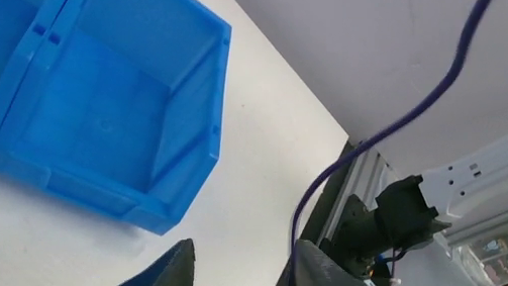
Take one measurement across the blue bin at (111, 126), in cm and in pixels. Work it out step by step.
Physical span ≈ 14.9 cm
Opposite edges: (38, 50), (219, 133)
Span in the image = √((219 − 38)² + (133 − 50)²) = 199 px
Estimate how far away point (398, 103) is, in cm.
77.4
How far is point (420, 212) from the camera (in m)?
0.493
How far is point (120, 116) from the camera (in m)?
0.427
